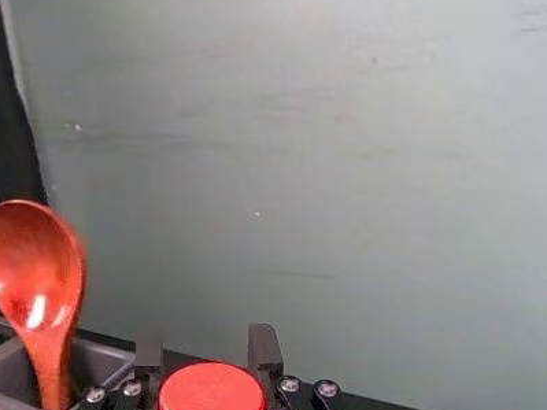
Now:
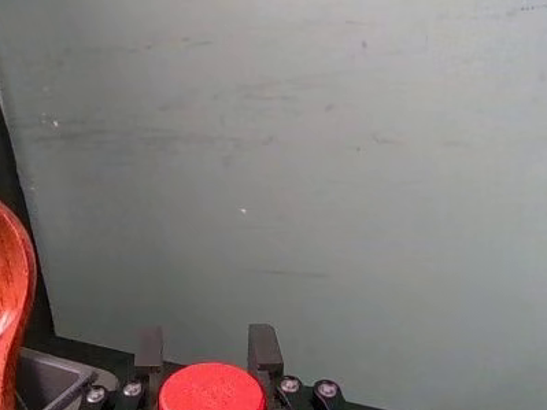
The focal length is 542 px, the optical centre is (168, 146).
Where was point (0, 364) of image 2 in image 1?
[58, 348]
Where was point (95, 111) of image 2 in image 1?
[116, 116]
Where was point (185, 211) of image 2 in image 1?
[201, 213]
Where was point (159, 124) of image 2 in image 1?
[177, 130]
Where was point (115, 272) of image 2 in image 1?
[132, 269]
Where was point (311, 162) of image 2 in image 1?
[322, 169]
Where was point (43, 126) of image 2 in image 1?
[65, 130]
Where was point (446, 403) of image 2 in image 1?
[446, 401]
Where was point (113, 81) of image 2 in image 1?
[133, 88]
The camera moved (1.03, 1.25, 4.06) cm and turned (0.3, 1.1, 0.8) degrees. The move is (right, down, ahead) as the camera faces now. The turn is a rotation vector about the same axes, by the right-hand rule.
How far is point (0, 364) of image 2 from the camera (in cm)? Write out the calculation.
In image 1: (58, 348)
Lens distortion: small
Corrected for the turn = (58, 348) rotated by (-0.3, -1.1, -0.8) degrees = (50, 354)
Parallax in x = 50 − 0 = 50 px
Pixels from centre = 50 − 168 = -118 px
Depth = (focal length × move right − pixels from centre × move ahead) ÷ parallax = (542 × 1.03 − (-118) × 4.06) ÷ 50 = (558.26 − (-479.08)) ÷ 50 = 1037.34 ÷ 50 = 20.7 cm
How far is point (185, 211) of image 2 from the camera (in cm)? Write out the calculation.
In image 1: (201, 213)
Lens distortion: small
Corrected for the turn = (201, 213) rotated by (-0.3, -1.1, -0.8) degrees = (192, 215)
Parallax in x = 192 − 185 = 7 px, too small to triangulate
Depth ≈ 80.6 cm
